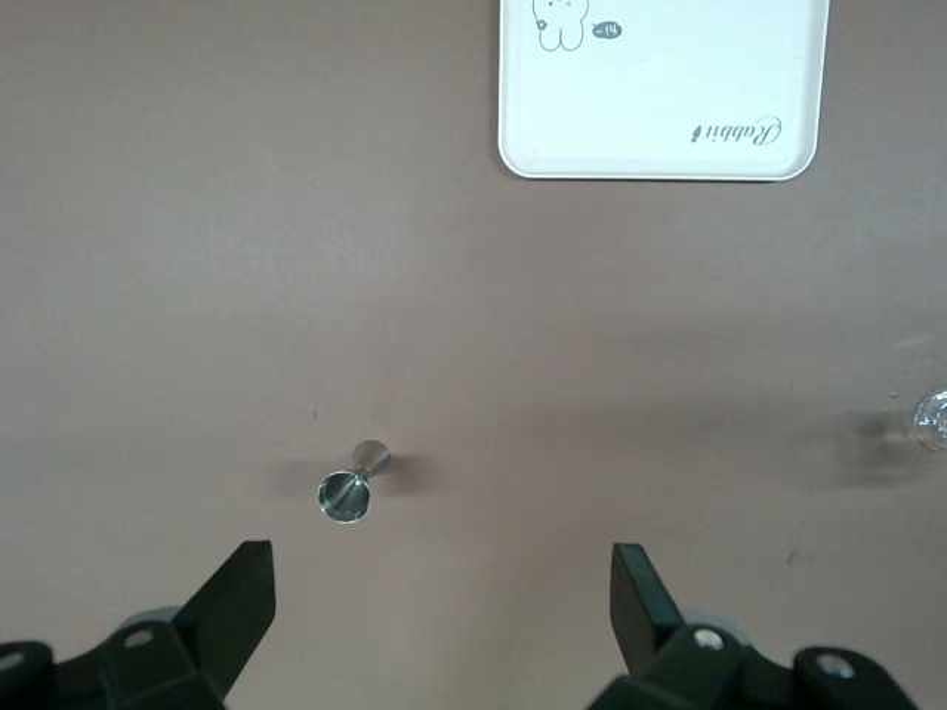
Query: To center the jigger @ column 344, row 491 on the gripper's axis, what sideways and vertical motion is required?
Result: 11.1 cm to the left, then 8.5 cm down
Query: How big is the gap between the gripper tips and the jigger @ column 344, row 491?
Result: 37.2 cm
